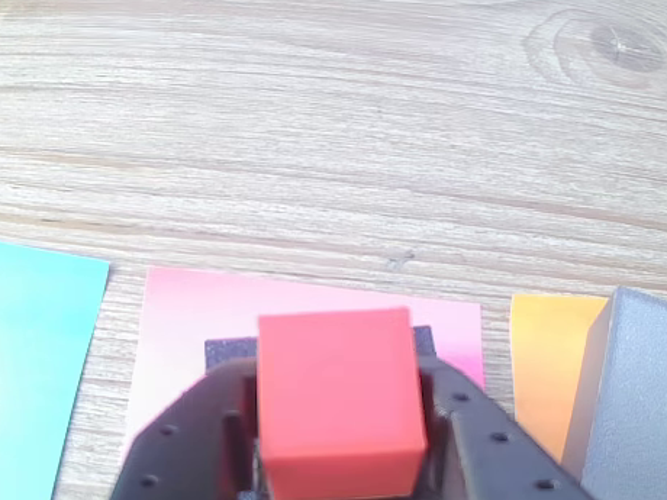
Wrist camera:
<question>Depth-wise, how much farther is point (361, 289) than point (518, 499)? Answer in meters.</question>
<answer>0.165</answer>
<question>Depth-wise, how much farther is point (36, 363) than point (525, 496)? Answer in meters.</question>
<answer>0.140</answer>
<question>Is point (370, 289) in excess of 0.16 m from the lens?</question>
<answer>Yep.</answer>
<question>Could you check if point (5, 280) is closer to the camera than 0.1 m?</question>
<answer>Nope.</answer>
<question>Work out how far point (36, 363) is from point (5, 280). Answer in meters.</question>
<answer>0.041</answer>
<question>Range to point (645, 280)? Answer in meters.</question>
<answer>0.254</answer>
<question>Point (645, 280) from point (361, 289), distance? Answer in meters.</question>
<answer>0.121</answer>
